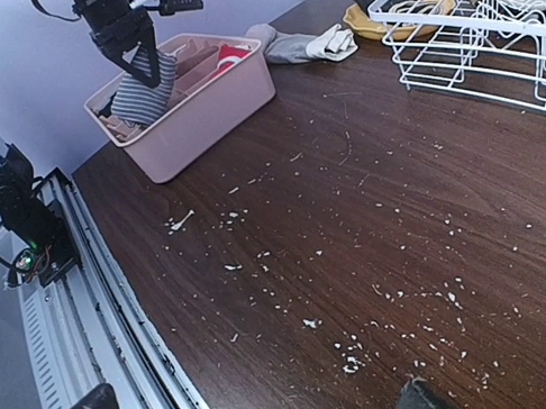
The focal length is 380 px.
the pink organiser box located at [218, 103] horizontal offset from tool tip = 4.5 centimetres to the left
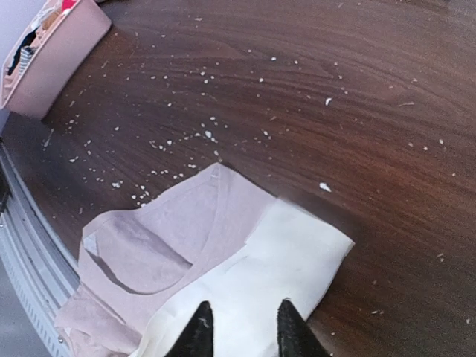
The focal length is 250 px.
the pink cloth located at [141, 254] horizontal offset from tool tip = 8.9 centimetres to the left
